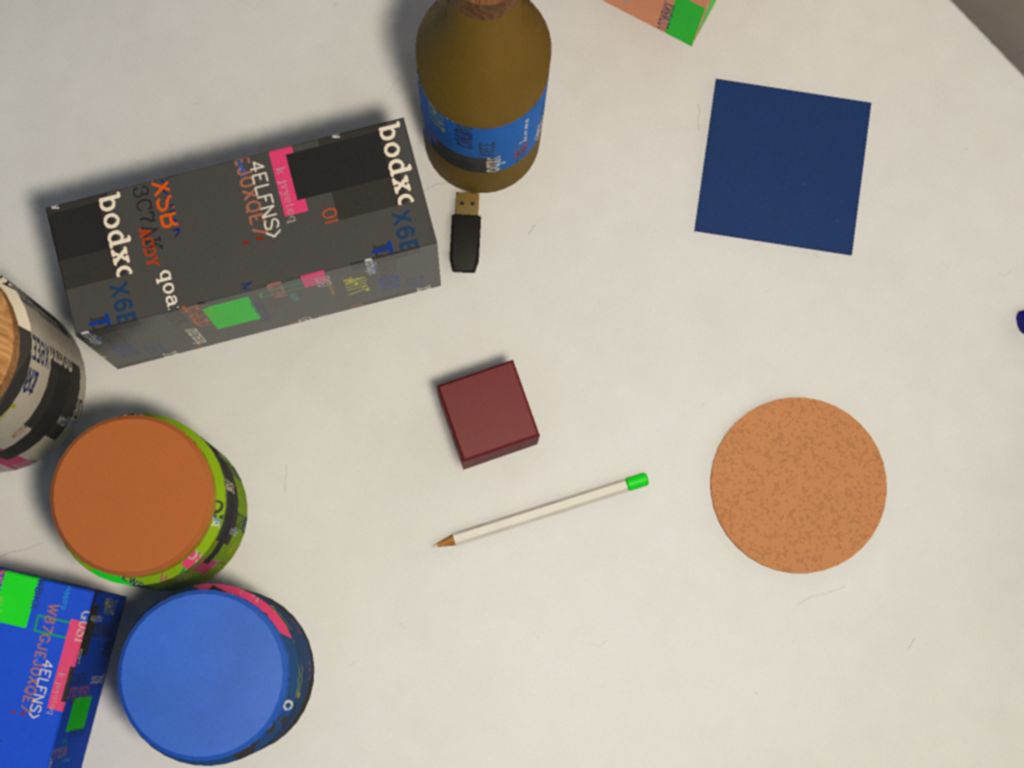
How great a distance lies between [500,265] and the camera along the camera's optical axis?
0.916 meters

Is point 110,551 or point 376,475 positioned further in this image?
point 376,475

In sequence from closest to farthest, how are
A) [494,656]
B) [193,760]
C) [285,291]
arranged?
1. [193,760]
2. [285,291]
3. [494,656]

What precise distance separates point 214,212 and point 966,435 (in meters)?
0.391

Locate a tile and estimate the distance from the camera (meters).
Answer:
(783,167), 0.925 meters

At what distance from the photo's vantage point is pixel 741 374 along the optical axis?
91.1 centimetres

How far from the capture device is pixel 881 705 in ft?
2.913

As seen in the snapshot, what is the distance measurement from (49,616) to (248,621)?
0.097 m

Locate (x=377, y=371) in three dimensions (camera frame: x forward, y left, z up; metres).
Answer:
(0.907, 0.068, 0.006)

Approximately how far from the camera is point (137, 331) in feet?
2.728

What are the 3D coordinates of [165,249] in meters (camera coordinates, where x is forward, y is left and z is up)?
(0.814, 0.157, 0.061)

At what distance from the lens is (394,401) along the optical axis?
90.5 centimetres

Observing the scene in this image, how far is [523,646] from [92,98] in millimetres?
357

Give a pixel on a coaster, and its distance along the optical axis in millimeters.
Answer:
(798, 485), 899 millimeters

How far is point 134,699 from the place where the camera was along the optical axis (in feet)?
2.548

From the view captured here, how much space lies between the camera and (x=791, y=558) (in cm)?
89.3

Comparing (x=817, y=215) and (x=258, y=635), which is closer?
(x=258, y=635)

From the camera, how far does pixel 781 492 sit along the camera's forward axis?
898mm

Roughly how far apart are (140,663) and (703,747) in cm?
28.2
